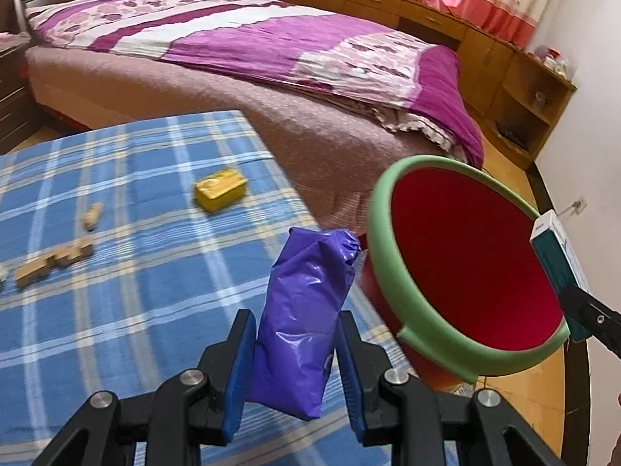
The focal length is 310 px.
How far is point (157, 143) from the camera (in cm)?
30.7
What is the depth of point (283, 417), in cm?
15.8
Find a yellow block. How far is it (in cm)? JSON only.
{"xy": [221, 193], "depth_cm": 24.9}
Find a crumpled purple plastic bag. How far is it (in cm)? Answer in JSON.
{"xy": [307, 309], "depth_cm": 11.3}
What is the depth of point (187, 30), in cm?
87.7
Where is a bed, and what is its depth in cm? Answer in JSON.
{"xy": [251, 56], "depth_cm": 69.4}
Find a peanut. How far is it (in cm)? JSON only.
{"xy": [92, 214], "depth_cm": 21.9}
